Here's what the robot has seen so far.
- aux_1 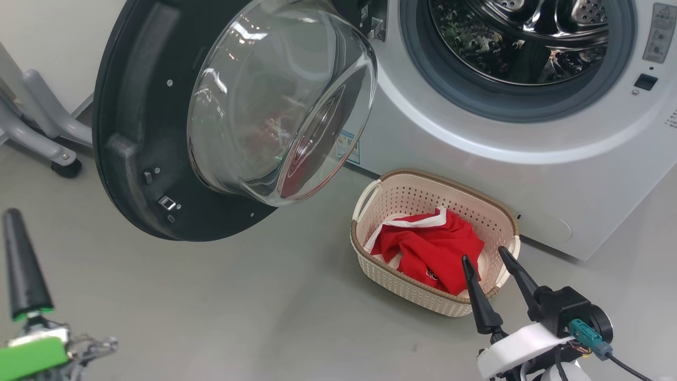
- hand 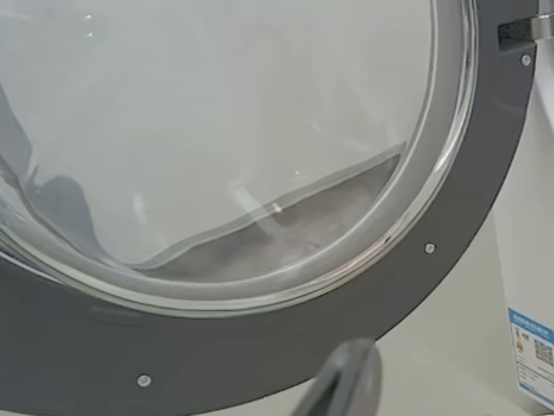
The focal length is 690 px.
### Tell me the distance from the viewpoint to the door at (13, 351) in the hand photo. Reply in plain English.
About 40.8 cm.

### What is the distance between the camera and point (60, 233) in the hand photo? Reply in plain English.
I'd say 40.6 cm.

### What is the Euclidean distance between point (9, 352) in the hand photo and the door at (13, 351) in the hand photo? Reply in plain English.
About 0.2 cm apart.

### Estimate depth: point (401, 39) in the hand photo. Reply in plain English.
Around 45.0 cm.

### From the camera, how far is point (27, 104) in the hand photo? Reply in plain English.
39.2 cm.

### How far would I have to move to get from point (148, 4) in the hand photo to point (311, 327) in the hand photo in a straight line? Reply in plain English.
Just about 20.5 cm.

